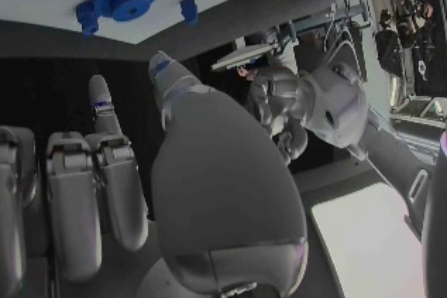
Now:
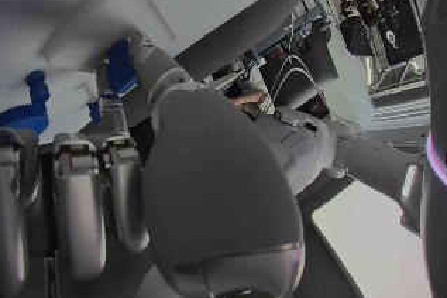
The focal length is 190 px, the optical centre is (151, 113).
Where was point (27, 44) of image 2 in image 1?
out of view
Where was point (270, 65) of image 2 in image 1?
[302, 48]
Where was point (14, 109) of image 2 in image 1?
out of view
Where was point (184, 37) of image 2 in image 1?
out of view
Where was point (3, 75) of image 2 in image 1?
out of view
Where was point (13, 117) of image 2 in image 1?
out of view
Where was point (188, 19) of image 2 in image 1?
out of view
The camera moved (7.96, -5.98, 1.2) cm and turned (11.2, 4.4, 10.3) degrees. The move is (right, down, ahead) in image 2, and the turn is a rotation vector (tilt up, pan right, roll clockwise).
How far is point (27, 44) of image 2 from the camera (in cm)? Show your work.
Same point in image 1: out of view, so can't triangulate
Estimated depth: about 8.8 cm
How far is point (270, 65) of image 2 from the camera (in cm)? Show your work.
Same point in image 1: (302, 48)
Lens distortion: too large to triangulate
Estimated depth: about 121.0 cm
